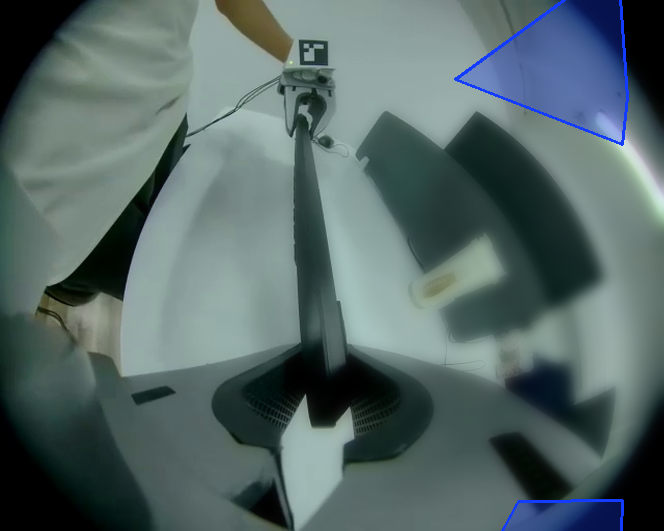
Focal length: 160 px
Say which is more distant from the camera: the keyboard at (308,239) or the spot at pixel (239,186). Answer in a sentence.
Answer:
Of the keyboard at (308,239) and the spot at pixel (239,186), the camera is farther from the spot at pixel (239,186).
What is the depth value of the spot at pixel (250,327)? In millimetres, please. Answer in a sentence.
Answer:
The camera sees the spot at pixel (250,327) at a depth of 165 mm.
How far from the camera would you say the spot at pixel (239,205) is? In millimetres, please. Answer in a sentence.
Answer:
Seen from the camera, the spot at pixel (239,205) lies at a depth of 238 mm.
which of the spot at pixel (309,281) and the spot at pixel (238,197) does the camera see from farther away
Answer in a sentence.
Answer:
Of the spot at pixel (309,281) and the spot at pixel (238,197), the one with the larger depth is the spot at pixel (238,197).
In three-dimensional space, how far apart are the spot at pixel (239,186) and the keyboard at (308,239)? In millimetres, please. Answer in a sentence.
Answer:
The estimated distance from the keyboard at (308,239) to the spot at pixel (239,186) is 253 mm.
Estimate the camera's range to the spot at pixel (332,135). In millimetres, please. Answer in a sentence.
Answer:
The z-distance from the camera to the spot at pixel (332,135) is 1189 mm.
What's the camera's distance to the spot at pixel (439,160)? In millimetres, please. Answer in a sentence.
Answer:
The spot at pixel (439,160) appears at a camera distance of 334 mm.
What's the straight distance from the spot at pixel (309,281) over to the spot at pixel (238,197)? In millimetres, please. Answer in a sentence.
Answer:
From the spot at pixel (309,281) to the spot at pixel (238,197) it is 246 mm.
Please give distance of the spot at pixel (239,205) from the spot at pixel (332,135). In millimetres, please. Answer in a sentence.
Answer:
A string stretched from the spot at pixel (239,205) to the spot at pixel (332,135) would measure 1452 mm.
